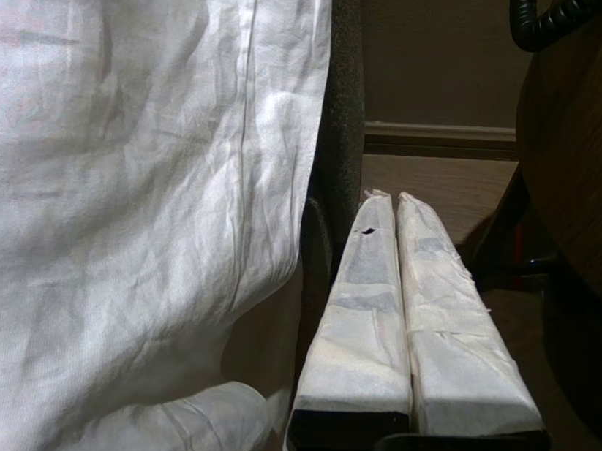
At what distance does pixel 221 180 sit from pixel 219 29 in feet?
0.237

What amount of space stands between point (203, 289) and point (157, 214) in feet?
0.111

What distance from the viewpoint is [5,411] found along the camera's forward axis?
13.8cm

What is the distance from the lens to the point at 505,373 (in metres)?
0.074

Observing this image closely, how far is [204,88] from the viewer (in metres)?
0.215

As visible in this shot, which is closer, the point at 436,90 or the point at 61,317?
the point at 61,317

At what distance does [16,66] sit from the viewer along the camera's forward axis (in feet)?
0.502

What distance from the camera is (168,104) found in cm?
20.2

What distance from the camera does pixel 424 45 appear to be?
2.276 feet

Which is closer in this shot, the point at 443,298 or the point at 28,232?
the point at 443,298

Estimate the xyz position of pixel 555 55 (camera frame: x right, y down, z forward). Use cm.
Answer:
(15.4, -10.3, 27.2)

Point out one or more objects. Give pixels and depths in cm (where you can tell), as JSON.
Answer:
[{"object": "white bed sheet", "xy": [99, 205], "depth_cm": 16.9}, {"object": "coiled cord", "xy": [560, 8]}]

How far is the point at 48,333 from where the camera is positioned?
14.9cm

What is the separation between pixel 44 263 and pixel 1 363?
0.100 feet

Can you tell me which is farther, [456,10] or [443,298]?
[456,10]

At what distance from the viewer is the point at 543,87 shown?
297 millimetres

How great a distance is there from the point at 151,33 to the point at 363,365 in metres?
0.173

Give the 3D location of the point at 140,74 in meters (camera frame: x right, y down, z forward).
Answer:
(-0.061, -0.058, 0.192)
